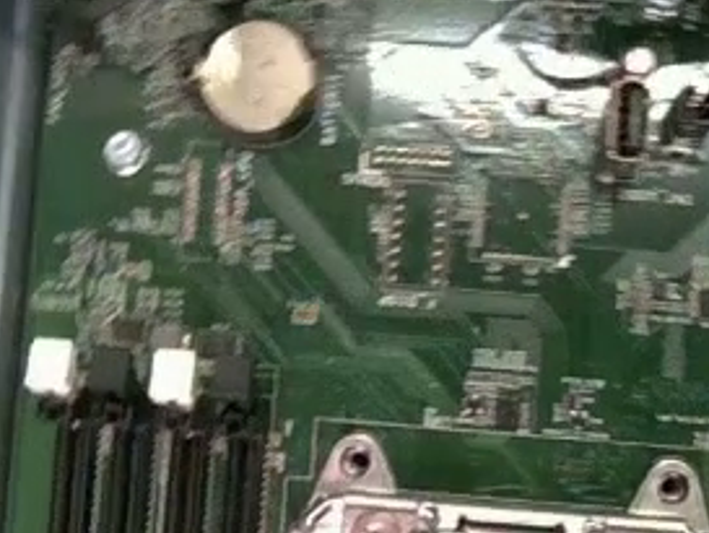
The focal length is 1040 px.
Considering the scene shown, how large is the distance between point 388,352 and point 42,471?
0.213 feet

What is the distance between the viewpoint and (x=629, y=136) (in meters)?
0.171

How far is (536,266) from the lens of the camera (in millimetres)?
183

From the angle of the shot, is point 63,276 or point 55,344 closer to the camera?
point 55,344

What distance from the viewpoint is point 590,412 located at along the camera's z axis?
178 millimetres

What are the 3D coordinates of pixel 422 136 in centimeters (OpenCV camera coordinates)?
(1.2, -2.3, 18.8)

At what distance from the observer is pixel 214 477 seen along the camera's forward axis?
0.596 ft

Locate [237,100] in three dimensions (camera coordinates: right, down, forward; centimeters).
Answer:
(-2.0, -2.9, 18.6)

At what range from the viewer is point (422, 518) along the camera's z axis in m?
0.174

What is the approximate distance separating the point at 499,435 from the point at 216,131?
2.94 inches

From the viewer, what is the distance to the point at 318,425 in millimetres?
183

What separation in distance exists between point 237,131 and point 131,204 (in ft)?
0.078

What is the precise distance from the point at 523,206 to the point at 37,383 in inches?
3.46

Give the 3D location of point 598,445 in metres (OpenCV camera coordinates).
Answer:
(0.043, 0.032, 0.177)

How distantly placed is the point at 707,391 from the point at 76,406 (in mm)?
110

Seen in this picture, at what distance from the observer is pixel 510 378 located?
0.180 meters

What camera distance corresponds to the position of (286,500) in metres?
0.181

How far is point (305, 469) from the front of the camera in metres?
0.182

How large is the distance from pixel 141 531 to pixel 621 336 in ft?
0.299
